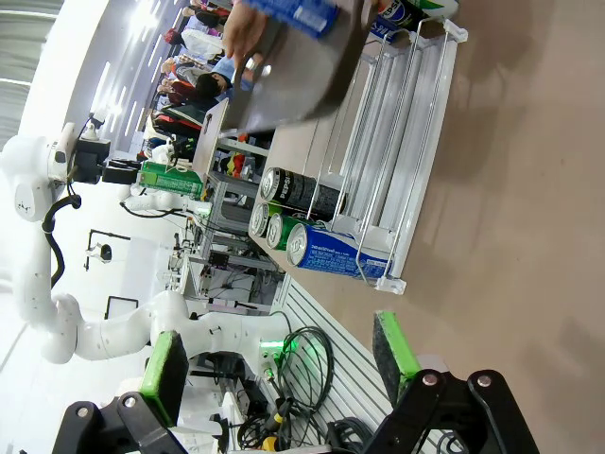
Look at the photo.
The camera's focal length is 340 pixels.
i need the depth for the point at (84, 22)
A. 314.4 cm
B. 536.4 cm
A
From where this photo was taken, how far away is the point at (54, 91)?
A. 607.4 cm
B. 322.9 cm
B
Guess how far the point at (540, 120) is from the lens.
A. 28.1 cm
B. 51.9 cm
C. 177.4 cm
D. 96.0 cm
A
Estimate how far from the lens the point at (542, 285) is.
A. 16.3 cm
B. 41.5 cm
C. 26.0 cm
C
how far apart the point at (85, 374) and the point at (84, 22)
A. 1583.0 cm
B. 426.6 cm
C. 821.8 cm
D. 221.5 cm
B
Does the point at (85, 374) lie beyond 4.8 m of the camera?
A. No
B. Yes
A
